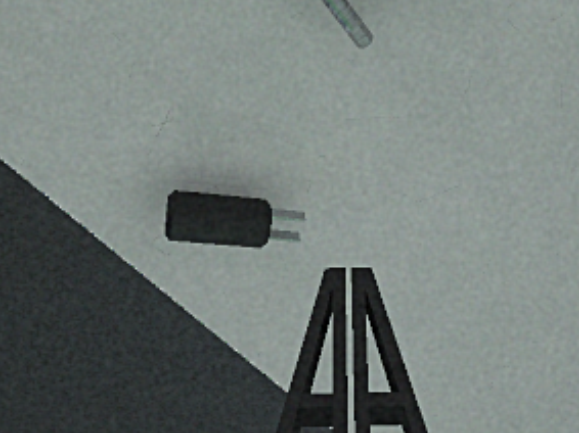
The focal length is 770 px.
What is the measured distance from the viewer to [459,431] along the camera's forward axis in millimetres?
507

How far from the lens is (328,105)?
13.70 inches

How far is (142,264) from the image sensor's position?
0.396 metres

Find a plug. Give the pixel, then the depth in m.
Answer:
[226,219], 0.357 m

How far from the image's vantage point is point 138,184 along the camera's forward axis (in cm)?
36.6
